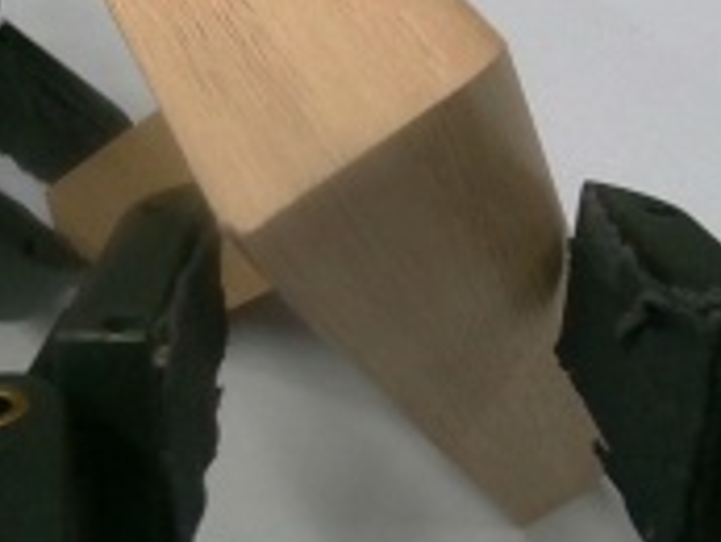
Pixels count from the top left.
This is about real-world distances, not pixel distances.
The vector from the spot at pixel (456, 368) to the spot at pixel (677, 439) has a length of 1.0 inches.
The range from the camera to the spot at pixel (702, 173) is 9.2 inches.
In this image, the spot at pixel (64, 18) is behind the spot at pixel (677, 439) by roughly 7.5 inches.
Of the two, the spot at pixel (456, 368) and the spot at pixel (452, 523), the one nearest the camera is the spot at pixel (456, 368).
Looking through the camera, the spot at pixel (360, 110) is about 3.1 inches away.
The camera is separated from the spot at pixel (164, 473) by 2.9 inches.
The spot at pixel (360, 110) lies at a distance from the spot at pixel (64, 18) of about 8.8 inches.
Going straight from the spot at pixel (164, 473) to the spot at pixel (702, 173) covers 7.6 inches.
